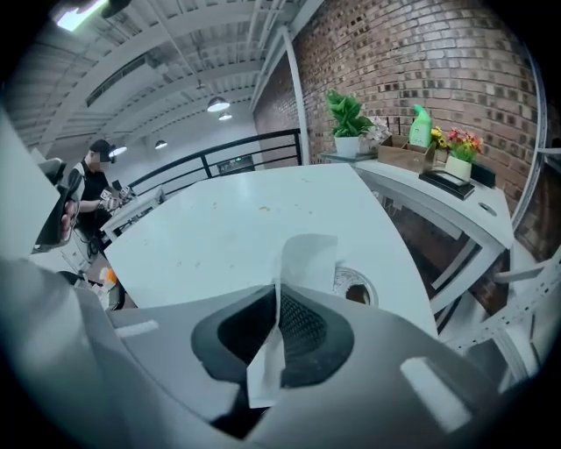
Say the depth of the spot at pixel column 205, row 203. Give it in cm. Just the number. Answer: 36.2
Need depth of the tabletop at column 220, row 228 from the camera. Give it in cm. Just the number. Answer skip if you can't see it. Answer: 23.5
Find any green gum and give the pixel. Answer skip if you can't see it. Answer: skip
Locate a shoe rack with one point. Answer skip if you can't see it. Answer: skip
